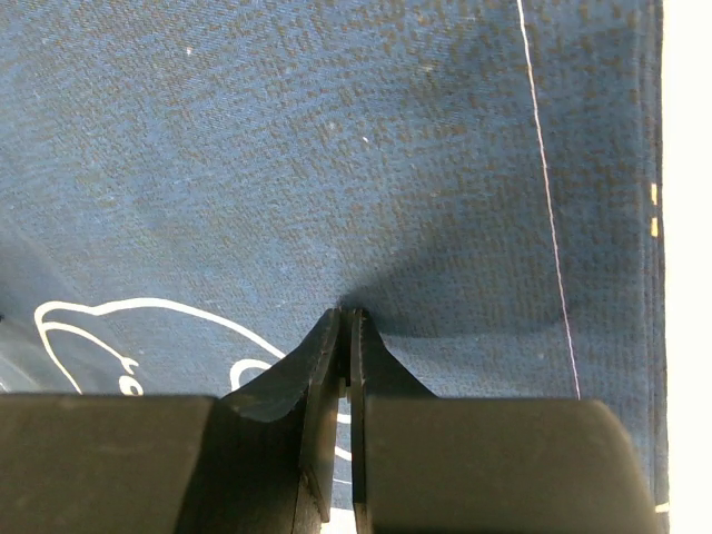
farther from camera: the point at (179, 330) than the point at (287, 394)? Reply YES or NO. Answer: YES
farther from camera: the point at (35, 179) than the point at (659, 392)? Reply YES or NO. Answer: YES
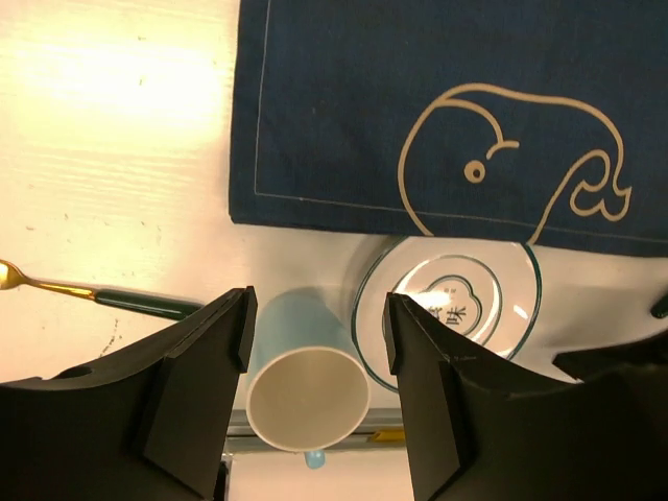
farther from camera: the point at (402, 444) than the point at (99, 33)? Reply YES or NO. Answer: YES
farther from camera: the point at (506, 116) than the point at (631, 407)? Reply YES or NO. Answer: YES
